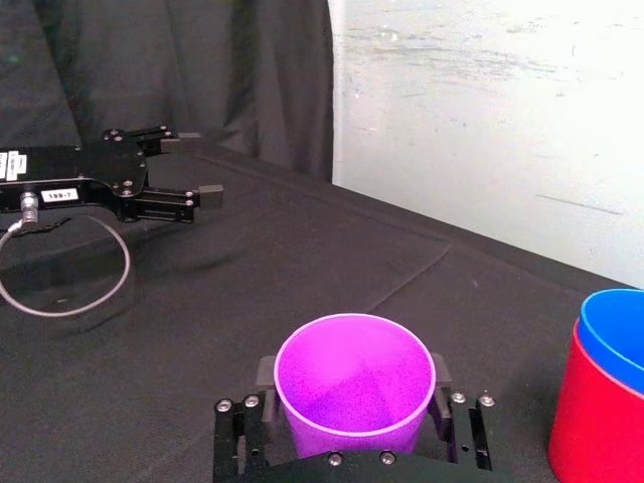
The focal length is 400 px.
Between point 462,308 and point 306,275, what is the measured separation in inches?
5.40

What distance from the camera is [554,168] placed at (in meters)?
0.614

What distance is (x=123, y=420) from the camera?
22.8 centimetres

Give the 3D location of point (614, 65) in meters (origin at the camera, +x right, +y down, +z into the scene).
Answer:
(0.383, -0.242, 0.522)

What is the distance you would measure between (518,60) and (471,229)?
0.295 m

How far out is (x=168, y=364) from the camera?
266 mm

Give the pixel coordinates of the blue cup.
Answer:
(616,328)

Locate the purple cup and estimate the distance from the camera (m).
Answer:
(354,383), 0.191 m

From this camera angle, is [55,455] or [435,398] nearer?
[435,398]

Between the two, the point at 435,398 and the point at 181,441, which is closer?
the point at 435,398

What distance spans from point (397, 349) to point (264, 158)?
0.742 meters

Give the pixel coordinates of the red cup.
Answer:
(598, 423)

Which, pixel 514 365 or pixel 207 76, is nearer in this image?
pixel 514 365

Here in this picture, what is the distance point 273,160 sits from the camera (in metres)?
0.869

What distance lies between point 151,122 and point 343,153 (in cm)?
40.3

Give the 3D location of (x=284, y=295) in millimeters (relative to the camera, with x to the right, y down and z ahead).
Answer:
(-35, 40, 336)

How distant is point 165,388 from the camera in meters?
0.248

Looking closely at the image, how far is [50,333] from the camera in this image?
0.293 m

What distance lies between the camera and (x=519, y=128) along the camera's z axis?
62.8 cm

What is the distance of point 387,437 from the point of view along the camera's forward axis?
146 mm
